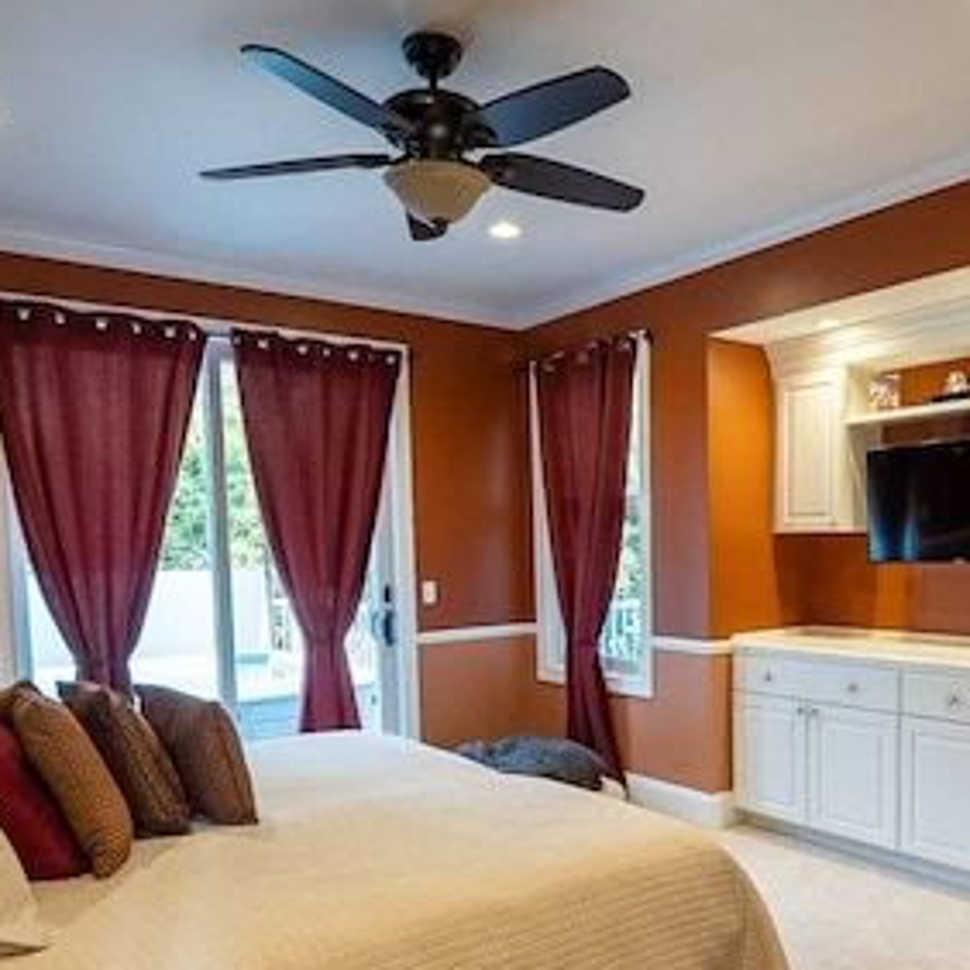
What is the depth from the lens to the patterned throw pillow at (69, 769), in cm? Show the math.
Edges: (18, 684), (124, 866)
True size across the view ≈ 43.0 cm
Size in the image = sqrt((124 - 18)^2 + (866 - 684)^2) = 211 px
Focal length ≈ 980 px
Depth = focal length * true size / size in the image = 980 * 43.0 / 211 = 199.7 cm
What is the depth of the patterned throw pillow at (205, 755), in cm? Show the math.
Edges: (174, 689), (240, 826)
True size across the view ≈ 37.1 cm
Size in the image = sqrt((240 - 174)^2 + (826 - 689)^2) = 152 px
Depth = focal length * true size / size in the image = 980 * 37.1 / 152 = 239.2 cm
